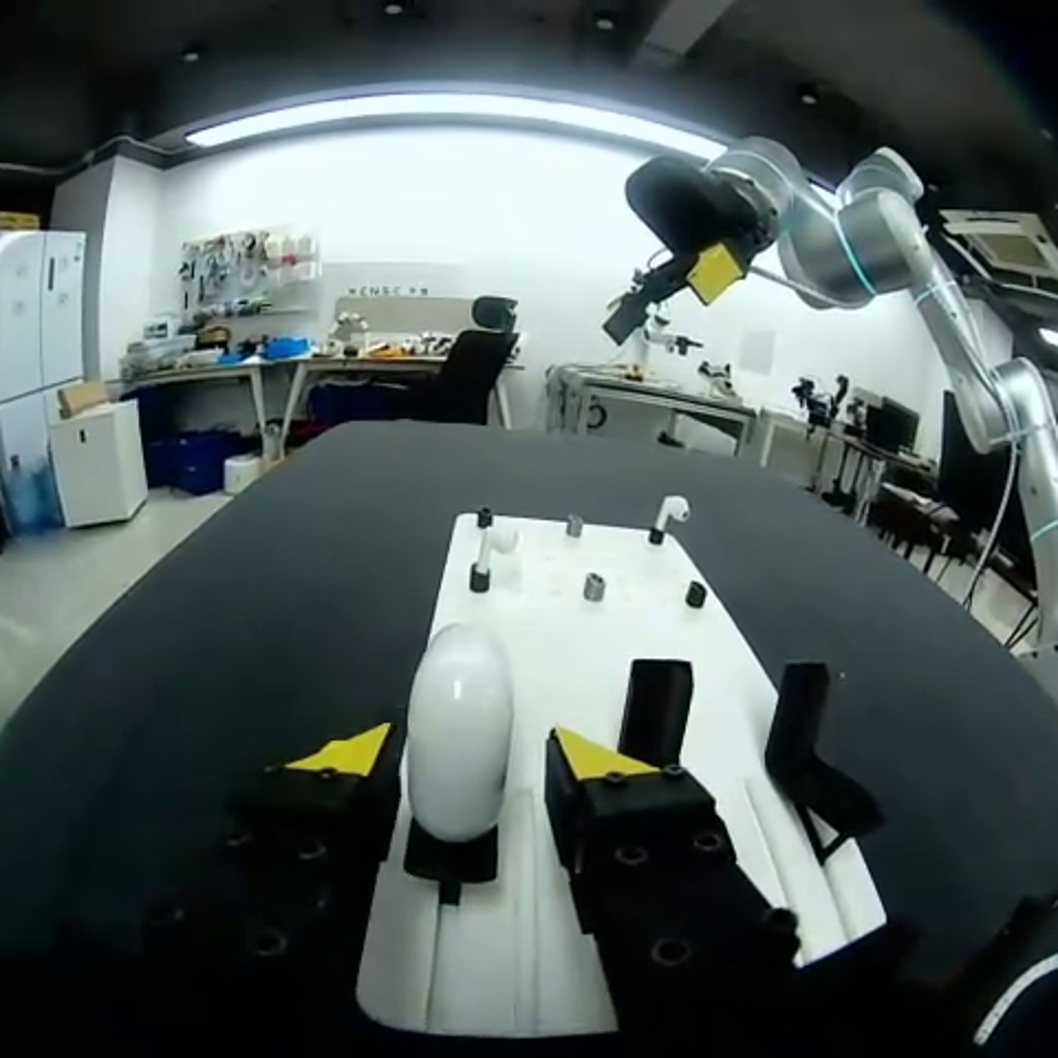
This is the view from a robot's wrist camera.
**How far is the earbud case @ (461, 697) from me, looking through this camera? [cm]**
About 9.3 centimeters from the camera.

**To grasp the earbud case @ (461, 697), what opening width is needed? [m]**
It's about 0.022 meters across.

